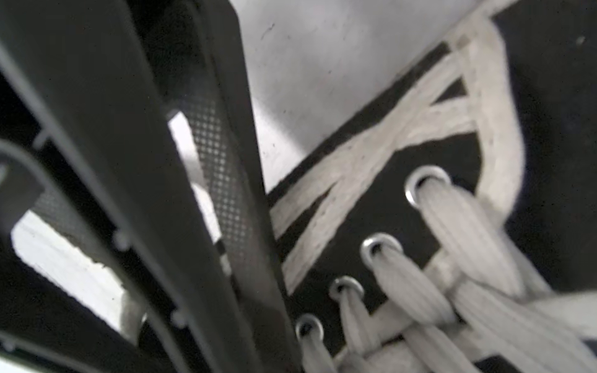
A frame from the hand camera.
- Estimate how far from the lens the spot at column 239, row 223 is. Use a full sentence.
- The spot at column 239, row 223 has a depth from the camera of 8.5 cm.
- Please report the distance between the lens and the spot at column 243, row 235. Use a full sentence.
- As far as I can tell, the spot at column 243, row 235 is 8.5 cm from the camera.
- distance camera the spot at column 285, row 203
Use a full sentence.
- The scene depth at the spot at column 285, row 203 is 9.2 cm.
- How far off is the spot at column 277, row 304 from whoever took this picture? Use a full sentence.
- The distance from the camera to the spot at column 277, row 304 comes out to 8.5 cm.
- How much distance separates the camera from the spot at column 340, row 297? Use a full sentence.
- The distance from the camera to the spot at column 340, row 297 comes out to 8.7 cm.
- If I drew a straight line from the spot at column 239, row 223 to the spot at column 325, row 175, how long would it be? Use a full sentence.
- The distance separating the spot at column 239, row 223 and the spot at column 325, row 175 is roughly 2.0 cm.
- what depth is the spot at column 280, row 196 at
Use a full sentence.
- The scene depth at the spot at column 280, row 196 is 9.4 cm.
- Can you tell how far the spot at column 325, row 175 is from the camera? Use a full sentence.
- The camera sees the spot at column 325, row 175 at a depth of 8.7 cm.
